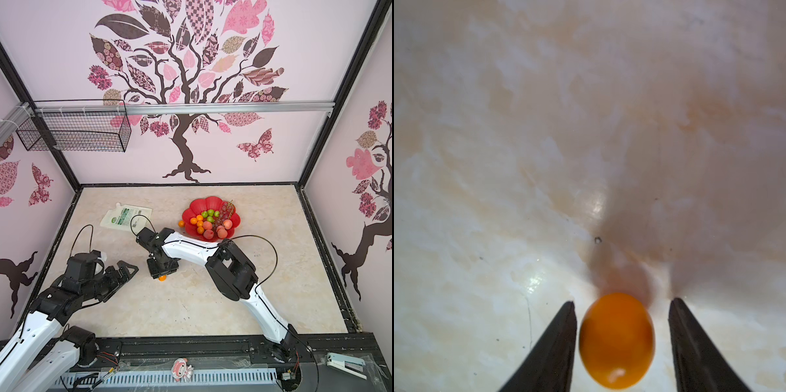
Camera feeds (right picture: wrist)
Tell the distance of the fingers tips to the orange ball at pixel <616, 340>.
[a] 0.5 in
[b] 0.9 in
a
